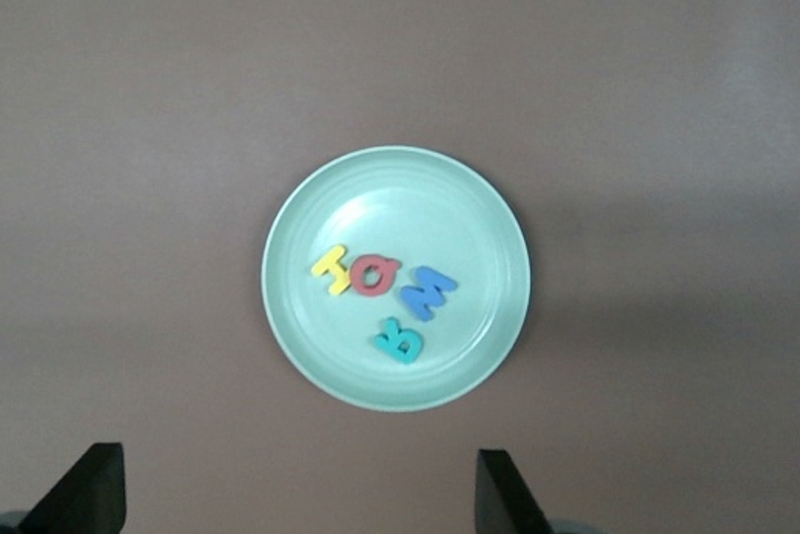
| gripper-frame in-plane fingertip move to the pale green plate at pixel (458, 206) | 9.9 centimeters right, then 7.1 centimeters up |
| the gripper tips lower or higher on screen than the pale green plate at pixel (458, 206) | lower |
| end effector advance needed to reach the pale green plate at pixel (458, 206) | 29.2 centimeters |
